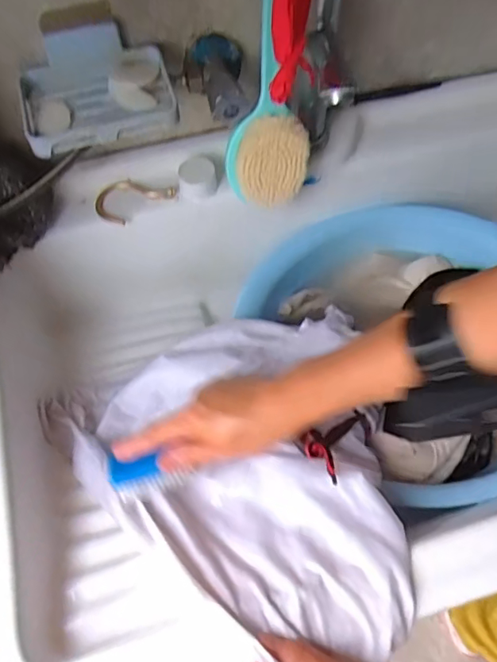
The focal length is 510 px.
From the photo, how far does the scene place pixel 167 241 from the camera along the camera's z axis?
1.926 ft

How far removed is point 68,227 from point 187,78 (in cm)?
18.9

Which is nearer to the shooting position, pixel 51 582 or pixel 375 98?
pixel 51 582

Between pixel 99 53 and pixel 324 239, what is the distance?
328mm

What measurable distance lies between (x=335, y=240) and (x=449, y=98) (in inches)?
8.11

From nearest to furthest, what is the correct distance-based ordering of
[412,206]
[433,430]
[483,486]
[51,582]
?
1. [433,430]
2. [51,582]
3. [483,486]
4. [412,206]

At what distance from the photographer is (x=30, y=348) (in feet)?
1.780

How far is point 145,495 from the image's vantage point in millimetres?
456

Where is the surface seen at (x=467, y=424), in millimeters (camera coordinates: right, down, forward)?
(137, 58, 321)

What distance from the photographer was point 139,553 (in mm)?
432

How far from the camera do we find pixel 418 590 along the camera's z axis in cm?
37.2

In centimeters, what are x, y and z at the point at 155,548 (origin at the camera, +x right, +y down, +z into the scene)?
(-7.7, 18.0, 42.6)

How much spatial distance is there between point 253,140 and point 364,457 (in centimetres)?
31.6

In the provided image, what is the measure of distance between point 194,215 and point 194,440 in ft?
0.886

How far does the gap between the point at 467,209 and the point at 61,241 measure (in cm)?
49.8

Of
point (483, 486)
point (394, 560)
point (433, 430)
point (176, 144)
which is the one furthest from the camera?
point (176, 144)

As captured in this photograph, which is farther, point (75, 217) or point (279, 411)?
point (75, 217)

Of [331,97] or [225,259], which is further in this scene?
[225,259]

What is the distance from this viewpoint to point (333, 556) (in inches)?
15.47

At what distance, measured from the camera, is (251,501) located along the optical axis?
1.485ft

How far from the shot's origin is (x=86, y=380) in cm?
57.5

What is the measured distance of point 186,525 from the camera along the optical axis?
43.7 centimetres

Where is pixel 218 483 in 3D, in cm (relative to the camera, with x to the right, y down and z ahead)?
(-2.7, 13.9, 46.9)
